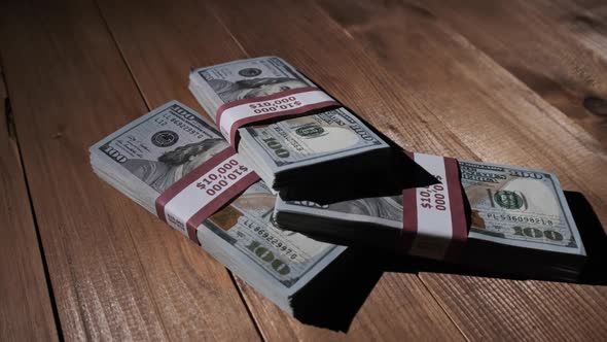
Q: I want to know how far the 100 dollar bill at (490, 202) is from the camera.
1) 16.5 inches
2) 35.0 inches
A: 1)
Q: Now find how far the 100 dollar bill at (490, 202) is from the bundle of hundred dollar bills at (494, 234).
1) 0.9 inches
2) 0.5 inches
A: 1)
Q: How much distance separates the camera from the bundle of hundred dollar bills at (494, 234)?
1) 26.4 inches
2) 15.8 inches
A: 2)
